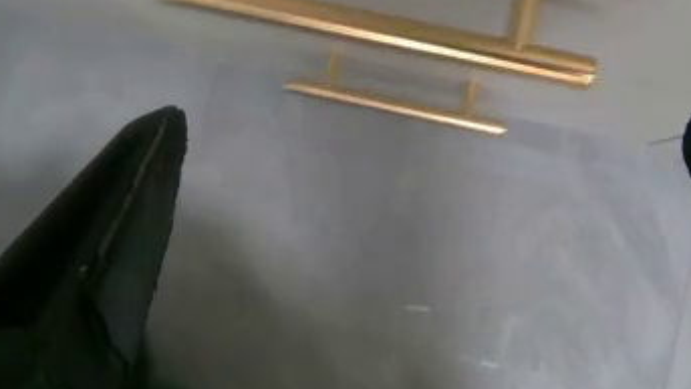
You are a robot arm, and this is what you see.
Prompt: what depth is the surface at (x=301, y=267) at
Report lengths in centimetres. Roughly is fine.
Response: The depth of the surface at (x=301, y=267) is 67 cm.

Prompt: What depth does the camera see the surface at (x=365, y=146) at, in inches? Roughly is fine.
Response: Measured from the camera, the surface at (x=365, y=146) is 26 in away.

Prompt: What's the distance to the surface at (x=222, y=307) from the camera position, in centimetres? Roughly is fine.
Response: The estimated depth of the surface at (x=222, y=307) from the camera is 68 cm.

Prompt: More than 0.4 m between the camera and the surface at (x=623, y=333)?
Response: yes

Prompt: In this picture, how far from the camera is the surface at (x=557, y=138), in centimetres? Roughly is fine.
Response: The distance from the camera to the surface at (x=557, y=138) is 64 cm.

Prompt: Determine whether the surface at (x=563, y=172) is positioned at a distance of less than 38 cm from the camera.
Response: no

